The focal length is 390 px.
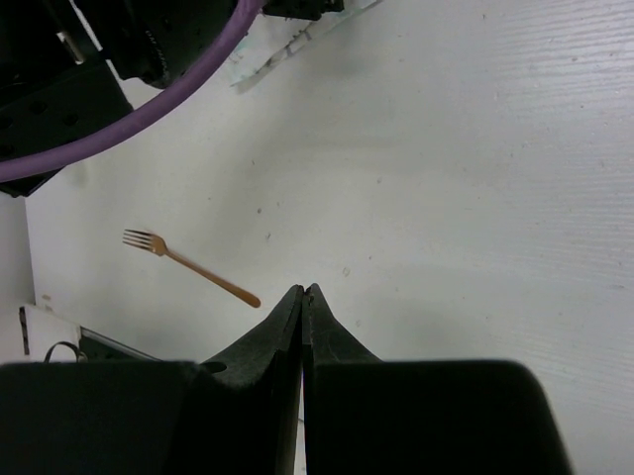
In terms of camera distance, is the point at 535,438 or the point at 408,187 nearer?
the point at 535,438

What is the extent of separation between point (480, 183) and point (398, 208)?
6.3cm

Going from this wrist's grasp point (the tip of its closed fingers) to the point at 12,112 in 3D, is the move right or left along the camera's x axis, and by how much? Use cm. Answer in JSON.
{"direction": "left", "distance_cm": 10.3}

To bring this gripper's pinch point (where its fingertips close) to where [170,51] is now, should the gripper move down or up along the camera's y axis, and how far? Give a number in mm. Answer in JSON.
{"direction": "up", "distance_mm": 100}

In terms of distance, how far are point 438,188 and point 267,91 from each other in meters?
0.180

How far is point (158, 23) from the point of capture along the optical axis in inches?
6.19

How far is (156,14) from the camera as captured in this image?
155mm

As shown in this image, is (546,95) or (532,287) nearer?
(546,95)

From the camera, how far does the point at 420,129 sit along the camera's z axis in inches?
11.31

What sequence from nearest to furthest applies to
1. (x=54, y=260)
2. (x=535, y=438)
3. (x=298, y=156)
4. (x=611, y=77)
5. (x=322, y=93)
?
(x=535, y=438) → (x=611, y=77) → (x=322, y=93) → (x=298, y=156) → (x=54, y=260)

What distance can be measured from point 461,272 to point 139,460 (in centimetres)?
28.5

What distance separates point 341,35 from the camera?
1.018 ft

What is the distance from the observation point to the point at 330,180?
13.22 inches

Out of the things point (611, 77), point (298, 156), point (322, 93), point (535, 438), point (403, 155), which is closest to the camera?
point (535, 438)

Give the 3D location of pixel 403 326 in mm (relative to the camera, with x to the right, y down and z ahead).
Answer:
(69, 70, 319)

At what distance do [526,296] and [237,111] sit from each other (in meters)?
0.298

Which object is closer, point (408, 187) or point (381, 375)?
point (381, 375)

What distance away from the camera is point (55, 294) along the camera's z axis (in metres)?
0.651

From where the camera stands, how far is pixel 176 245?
1.512 feet

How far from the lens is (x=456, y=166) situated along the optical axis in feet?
0.911

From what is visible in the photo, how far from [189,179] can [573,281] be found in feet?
1.209

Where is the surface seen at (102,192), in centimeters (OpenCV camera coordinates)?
(-29.6, -6.6, 53.1)

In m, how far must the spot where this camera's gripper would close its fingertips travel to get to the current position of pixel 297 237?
0.216

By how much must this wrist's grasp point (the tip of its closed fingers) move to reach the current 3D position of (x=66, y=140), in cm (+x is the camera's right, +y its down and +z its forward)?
(-9.5, -5.9, 0.5)

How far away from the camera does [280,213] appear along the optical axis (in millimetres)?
370

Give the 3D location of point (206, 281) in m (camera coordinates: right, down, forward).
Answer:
(-0.127, 0.046, 0.441)
